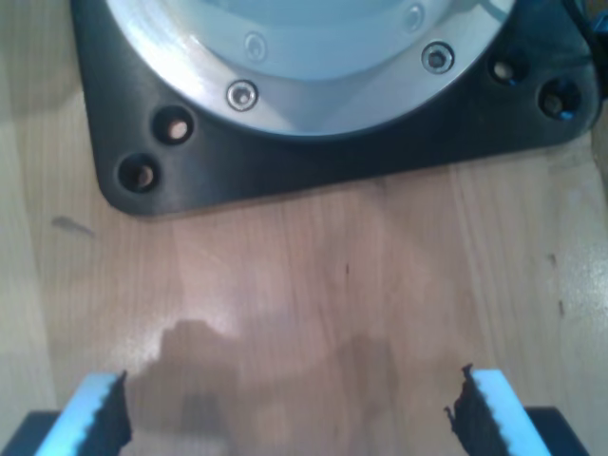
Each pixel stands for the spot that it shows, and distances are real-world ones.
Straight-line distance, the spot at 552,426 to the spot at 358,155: 8.2 cm.
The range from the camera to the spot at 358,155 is 16.0 cm.
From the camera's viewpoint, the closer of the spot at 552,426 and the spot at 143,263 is the spot at 552,426.
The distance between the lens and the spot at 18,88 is 17.8 cm.
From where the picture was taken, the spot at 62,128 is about 17.7 cm away.
